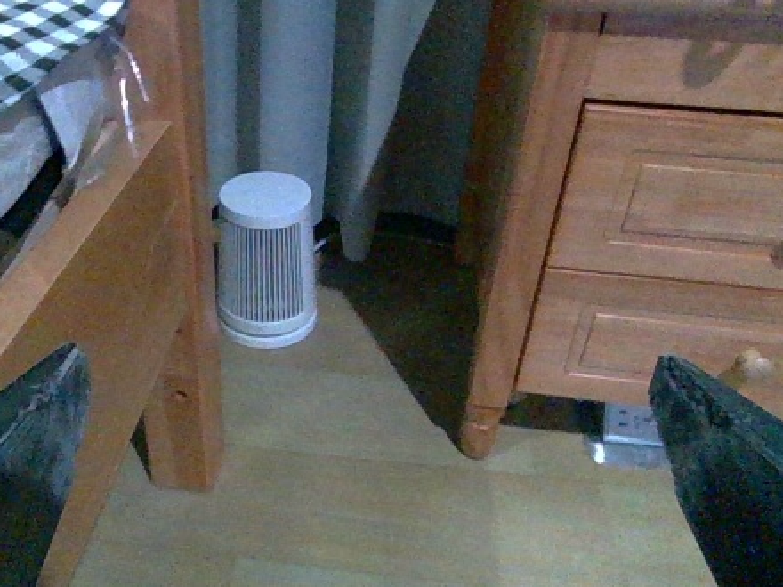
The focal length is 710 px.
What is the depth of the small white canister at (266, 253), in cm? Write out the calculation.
Actual span ~ 22.1 cm
Edges: (266, 171), (266, 347)
Span in the image = 347 - 171 = 176 px
Distance = focal length * actual span / span in the image = 710 * 22.1 / 176 = 89.2 cm
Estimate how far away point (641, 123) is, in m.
0.497
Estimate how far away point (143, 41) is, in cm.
43.6
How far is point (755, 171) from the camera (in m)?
0.501
